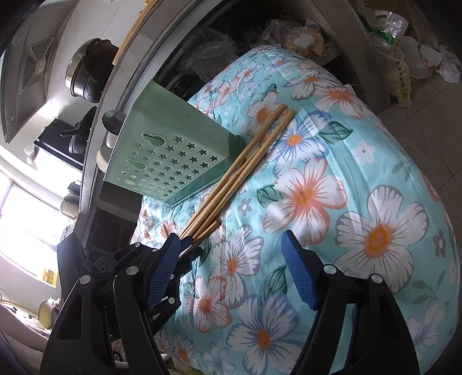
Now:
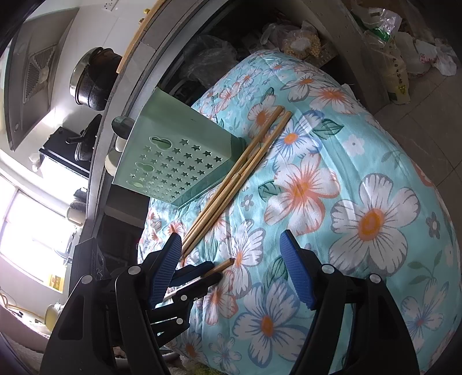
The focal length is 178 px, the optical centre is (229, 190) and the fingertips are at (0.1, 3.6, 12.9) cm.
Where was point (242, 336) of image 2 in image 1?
[236, 347]
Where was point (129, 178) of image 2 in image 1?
[120, 175]
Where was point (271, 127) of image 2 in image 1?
[272, 126]
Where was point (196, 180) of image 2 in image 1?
[190, 179]
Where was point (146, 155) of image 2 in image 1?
[138, 152]
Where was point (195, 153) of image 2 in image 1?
[190, 151]
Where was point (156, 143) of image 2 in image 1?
[148, 140]
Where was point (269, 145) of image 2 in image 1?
[269, 146]
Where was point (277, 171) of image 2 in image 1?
[278, 175]
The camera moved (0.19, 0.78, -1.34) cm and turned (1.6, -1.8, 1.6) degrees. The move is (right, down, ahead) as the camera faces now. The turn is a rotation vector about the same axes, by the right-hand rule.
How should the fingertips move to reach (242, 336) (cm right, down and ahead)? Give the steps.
Same point in image 1: (236, 347)
Lens distortion: too large to triangulate
Depth by eye ~ 11.3 cm
Right of the camera ~ 1.1 cm
Down from the camera ~ 12.5 cm
From the fingertips = (right, down, depth) - fingertips = (1.1, 12.5, 11.3) - (0.1, 3.6, 12.9) = (1.0, 8.9, -1.6) cm
Between the fingers? no
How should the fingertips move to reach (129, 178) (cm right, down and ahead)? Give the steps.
Same point in image 1: (120, 175)
Lens distortion: too large to triangulate
Depth by eye ~ 25.2 cm
Right of the camera ~ -15.9 cm
Down from the camera ~ -1.8 cm
From the fingertips = (right, down, depth) - fingertips = (-15.9, -1.8, 25.2) - (0.1, 3.6, 12.9) = (-16.0, -5.4, 12.3) cm
Between the fingers? no
